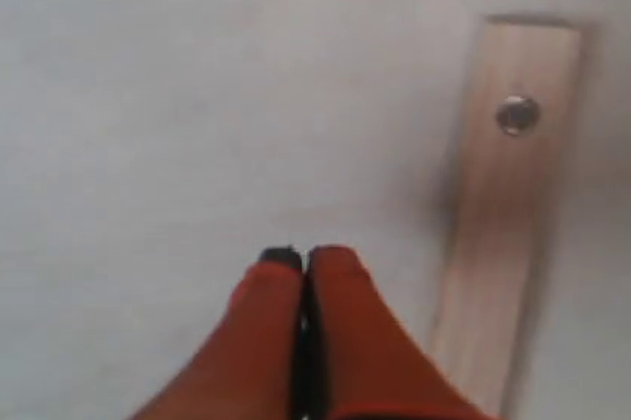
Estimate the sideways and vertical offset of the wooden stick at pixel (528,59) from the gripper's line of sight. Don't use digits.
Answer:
Right: five centimetres, up: three centimetres
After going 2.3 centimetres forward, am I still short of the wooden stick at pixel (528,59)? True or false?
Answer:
True
